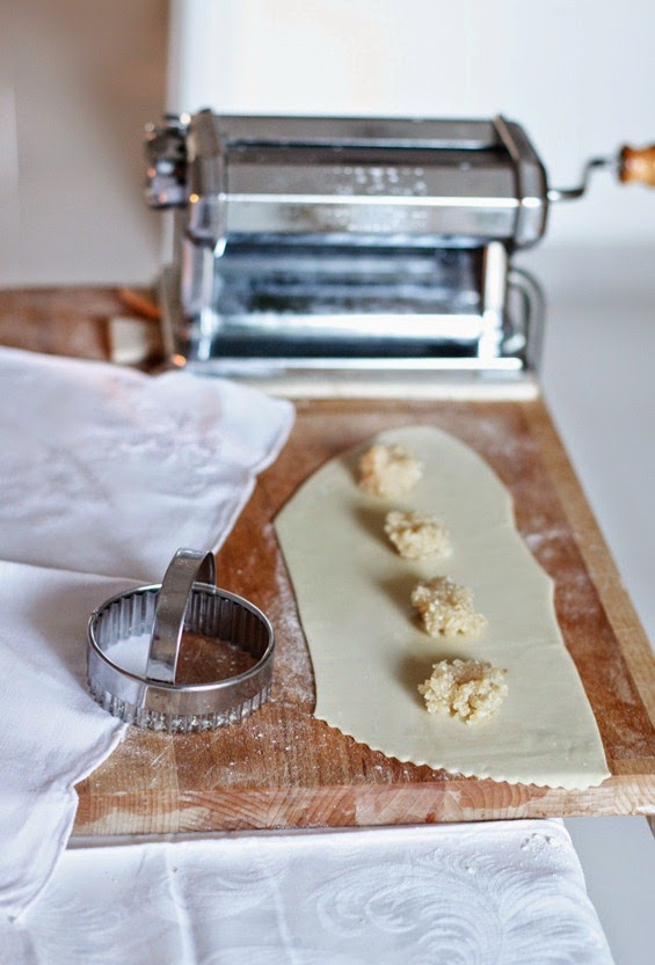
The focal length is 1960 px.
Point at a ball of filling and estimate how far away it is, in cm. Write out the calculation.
Position in the image: (465, 691)
Endpoints: (419, 689), (507, 691)
Size in pixels = √((507 - 419)² + (691 - 689)²) = 88 px
True size ≈ 3.3 cm
Depth = focal length × true size / size in pixels = 1960 × 3.3 / 88 = 73.5 cm
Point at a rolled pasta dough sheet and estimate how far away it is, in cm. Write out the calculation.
Position in the image: (404, 652)
Endpoints: (324, 468), (553, 784)
Size in pixels = √((553 - 324)² + (784 - 468)²) = 390 px
True size ≈ 15.7 cm
Depth = focal length × true size / size in pixels = 1960 × 15.7 / 390 = 78.9 cm
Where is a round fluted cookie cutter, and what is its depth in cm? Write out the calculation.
Position in the image: (164, 651)
Endpoints: (87, 672), (270, 628)
Size in pixels = √((270 - 87)² + (672 - 628)²) = 188 px
True size ≈ 6.9 cm
Depth = focal length × true size / size in pixels = 1960 × 6.9 / 188 = 71.9 cm
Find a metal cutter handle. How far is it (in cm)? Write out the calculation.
Position in the image: (175, 611)
Endpoints: (153, 679), (194, 549)
Size in pixels = √((194 - 153)² + (679 - 549)²) = 136 px
True size ≈ 4.9 cm
Depth = focal length × true size / size in pixels = 1960 × 4.9 / 136 = 70.6 cm
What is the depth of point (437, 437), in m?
0.945
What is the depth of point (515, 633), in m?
0.789
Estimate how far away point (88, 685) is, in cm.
72.5
